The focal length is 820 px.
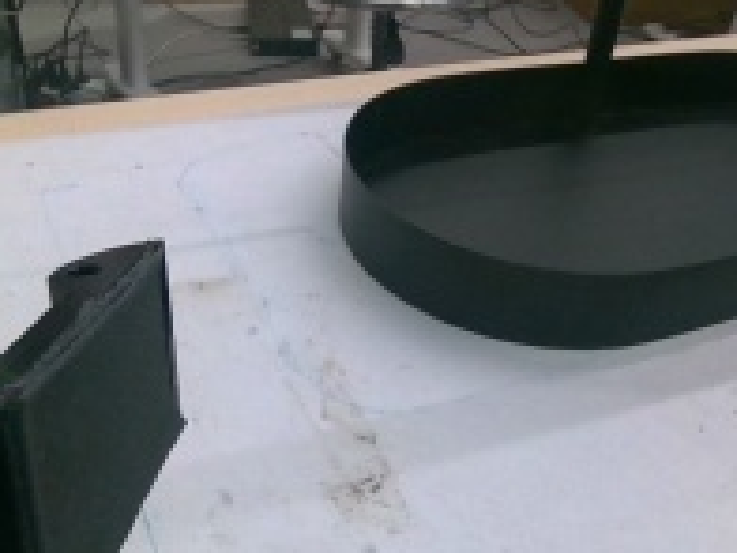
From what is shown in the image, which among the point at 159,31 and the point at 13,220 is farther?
the point at 159,31

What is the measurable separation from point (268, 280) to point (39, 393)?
0.208 meters

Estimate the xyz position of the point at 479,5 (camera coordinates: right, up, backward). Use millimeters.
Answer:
(361, 878, -2642)

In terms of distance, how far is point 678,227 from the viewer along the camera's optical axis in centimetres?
32.7

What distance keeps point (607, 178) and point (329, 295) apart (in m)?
0.151

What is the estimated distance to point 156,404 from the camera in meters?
0.097

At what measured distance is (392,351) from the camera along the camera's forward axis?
0.253m

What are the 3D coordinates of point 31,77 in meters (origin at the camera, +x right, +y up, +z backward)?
(-0.720, 0.427, -1.777)

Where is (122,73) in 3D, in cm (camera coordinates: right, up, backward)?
(-53.2, 43.9, -178.9)

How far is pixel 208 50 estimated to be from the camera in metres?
2.150

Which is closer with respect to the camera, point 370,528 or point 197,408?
point 370,528

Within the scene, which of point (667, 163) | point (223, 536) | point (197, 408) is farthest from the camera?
point (667, 163)

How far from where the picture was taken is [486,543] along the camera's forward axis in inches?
7.77

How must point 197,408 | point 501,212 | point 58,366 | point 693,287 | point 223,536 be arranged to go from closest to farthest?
point 58,366, point 223,536, point 197,408, point 693,287, point 501,212

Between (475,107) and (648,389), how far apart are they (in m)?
0.169

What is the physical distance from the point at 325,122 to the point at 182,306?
0.150 meters

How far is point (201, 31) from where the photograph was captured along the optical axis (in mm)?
2241

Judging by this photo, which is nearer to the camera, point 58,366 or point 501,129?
point 58,366

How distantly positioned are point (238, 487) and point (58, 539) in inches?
5.34

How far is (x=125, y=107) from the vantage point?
396 millimetres

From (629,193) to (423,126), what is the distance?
94mm

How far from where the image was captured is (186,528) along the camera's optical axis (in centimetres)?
19.6

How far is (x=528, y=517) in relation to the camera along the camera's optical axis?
0.670ft
